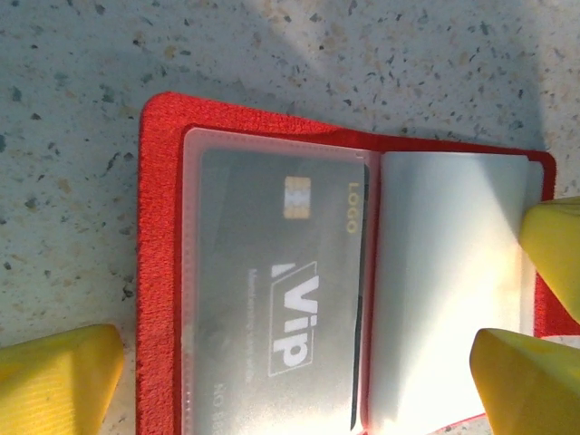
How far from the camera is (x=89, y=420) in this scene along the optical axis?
0.266 feet

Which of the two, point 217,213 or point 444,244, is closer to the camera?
point 217,213

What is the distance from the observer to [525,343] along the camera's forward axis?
0.258ft

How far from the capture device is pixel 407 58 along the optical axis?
118 millimetres

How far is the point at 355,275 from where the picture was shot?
4.32 inches

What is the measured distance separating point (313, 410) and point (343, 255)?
0.156 ft

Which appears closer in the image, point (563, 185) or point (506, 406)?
point (506, 406)

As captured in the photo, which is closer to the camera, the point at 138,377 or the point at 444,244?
the point at 138,377

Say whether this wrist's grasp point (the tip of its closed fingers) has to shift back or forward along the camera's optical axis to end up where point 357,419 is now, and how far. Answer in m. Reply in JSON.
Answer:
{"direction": "forward", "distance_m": 0.023}

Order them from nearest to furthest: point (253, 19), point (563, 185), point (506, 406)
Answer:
1. point (506, 406)
2. point (253, 19)
3. point (563, 185)

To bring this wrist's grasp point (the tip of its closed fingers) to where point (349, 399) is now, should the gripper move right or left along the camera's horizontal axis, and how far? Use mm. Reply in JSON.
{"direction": "right", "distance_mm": 18}

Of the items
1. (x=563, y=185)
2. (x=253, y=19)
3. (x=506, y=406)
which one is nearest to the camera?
(x=506, y=406)

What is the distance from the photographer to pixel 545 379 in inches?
2.64

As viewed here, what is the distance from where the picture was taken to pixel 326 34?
108 millimetres

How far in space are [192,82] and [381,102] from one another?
6.0 centimetres

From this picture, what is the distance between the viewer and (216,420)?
92 mm

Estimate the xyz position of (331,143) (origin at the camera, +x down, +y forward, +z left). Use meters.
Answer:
(-0.021, 0.103, -0.012)

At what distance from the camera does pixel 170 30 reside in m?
0.093

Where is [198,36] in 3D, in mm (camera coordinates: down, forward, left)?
(-49, 96, 25)

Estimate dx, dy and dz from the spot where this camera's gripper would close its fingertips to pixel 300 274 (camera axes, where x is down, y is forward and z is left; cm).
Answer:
(-1.8, 0.7, -0.2)

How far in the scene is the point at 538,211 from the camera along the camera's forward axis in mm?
124

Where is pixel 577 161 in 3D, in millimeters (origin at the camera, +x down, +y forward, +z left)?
(-24, 150, -124)

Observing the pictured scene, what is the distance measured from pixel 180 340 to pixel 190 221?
0.098 ft

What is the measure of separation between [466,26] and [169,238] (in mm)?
125

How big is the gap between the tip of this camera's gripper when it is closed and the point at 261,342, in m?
0.009

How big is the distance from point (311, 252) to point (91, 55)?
0.077 m

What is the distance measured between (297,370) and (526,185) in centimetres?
10.8
